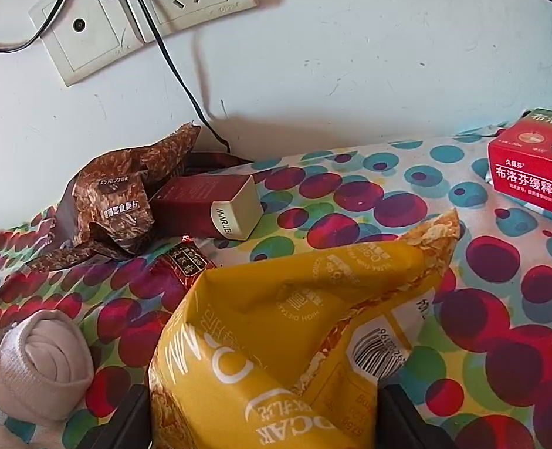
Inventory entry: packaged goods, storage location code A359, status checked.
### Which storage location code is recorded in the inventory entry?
A359

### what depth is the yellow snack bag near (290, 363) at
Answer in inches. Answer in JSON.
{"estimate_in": 3.4}

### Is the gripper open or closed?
The gripper is open, with its dark jaws on either side of the yellow bag.

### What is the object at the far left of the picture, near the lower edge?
It is a rolled-up piece of white fabric.

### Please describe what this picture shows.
The picture shows several packages, small boxes and a rolled white cloth on a surface covered with colourful dots, against a pale wall with electrical sockets.

